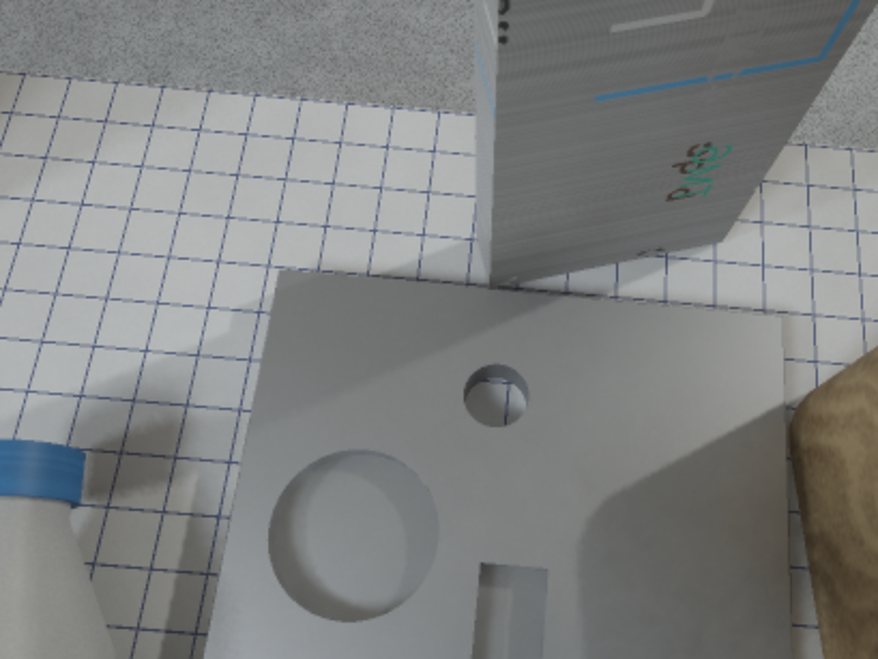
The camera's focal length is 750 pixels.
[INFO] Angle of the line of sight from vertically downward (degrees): 22
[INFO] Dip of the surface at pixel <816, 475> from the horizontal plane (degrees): 90
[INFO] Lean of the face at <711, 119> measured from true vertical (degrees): 0
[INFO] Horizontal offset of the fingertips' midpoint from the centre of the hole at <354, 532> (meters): 0.06
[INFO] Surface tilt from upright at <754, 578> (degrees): 90
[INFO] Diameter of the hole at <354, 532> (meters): 0.04
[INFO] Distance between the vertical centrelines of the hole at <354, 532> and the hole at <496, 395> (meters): 0.05
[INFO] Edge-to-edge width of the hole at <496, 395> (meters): 0.02
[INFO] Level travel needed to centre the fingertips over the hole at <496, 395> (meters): 0.08
